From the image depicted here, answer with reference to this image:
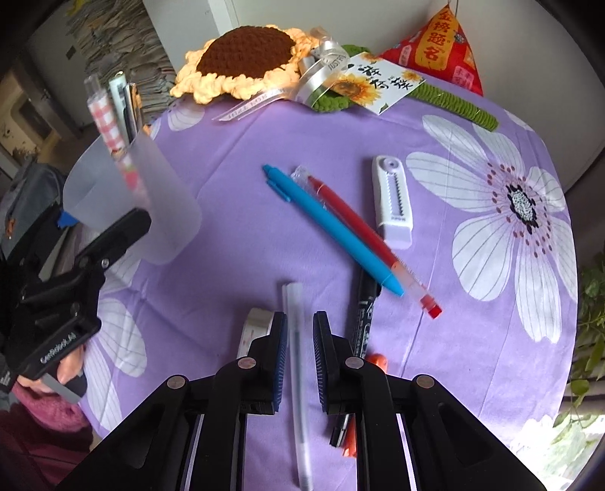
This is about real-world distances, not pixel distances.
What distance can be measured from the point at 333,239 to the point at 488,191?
6.34 inches

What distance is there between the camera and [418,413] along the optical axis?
0.055 m

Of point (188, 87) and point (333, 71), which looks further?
point (188, 87)

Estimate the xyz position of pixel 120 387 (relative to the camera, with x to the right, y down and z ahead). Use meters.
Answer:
(-0.156, 0.112, 0.133)

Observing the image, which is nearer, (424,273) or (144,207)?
(144,207)

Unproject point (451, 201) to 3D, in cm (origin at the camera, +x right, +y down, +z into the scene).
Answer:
(12.5, -4.7, 15.9)

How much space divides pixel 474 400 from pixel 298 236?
17.7 centimetres

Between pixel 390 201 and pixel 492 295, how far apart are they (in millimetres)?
108

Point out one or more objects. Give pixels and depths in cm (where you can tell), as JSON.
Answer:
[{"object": "white correction tape", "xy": [391, 196], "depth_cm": 14.8}, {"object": "red pen", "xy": [371, 234], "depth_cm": 13.9}, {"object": "orange pen", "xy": [350, 434], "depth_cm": 10.5}, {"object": "blue pen", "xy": [329, 223], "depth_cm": 14.9}, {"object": "white eraser", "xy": [255, 325], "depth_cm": 13.5}, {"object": "clear white pen", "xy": [297, 359]}]

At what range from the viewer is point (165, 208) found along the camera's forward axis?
5.39 inches

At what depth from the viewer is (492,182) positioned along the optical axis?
161mm

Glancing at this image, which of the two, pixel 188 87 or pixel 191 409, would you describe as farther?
pixel 188 87

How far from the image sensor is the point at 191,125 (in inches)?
9.21

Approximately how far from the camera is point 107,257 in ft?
0.306

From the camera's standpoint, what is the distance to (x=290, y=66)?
20.3 centimetres

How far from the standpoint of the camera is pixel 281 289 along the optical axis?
15.0cm

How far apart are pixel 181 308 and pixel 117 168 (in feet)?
0.348

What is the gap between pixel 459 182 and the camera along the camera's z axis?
165 mm
